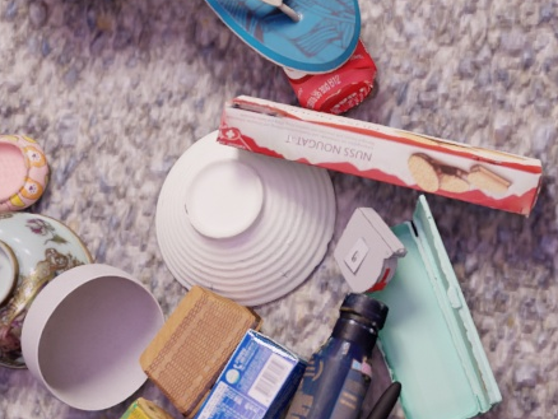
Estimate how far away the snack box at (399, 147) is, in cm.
100.7
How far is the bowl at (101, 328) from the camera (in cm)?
107.9
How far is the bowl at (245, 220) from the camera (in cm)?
107.3
